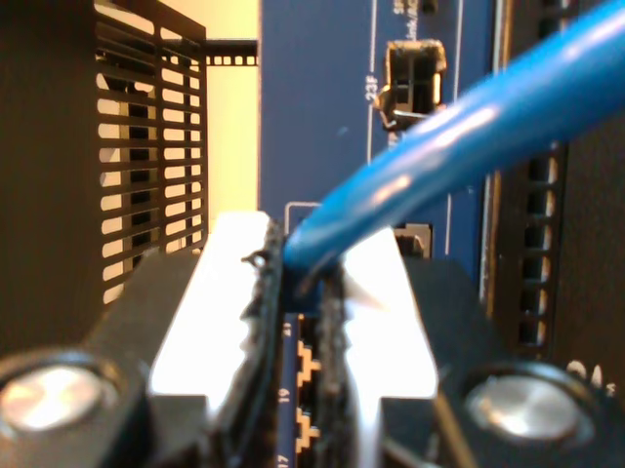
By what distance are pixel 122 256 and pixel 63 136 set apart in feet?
0.311

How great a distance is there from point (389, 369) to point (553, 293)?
4.7 cm

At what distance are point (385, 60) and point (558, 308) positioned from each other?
5.3 cm

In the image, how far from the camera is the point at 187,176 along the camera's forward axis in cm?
48.9

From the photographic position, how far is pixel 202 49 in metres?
0.508

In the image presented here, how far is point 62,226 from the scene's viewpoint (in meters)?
0.310

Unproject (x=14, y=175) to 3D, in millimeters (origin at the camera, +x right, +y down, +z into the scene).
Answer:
(-138, -25, 272)

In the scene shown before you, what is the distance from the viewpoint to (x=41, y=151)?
29.0 centimetres

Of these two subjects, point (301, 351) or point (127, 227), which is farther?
point (127, 227)

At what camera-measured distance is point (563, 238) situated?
99mm

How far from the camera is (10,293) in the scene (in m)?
0.273

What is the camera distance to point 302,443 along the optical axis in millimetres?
124

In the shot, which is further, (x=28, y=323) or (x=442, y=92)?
(x=28, y=323)

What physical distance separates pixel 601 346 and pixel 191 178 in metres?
0.432

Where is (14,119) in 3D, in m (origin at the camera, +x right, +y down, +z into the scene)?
(-0.137, -0.051, 0.269)

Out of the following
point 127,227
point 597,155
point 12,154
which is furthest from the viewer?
point 127,227

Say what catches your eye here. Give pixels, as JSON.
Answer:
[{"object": "cable", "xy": [459, 136]}]

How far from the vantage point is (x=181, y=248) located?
479mm
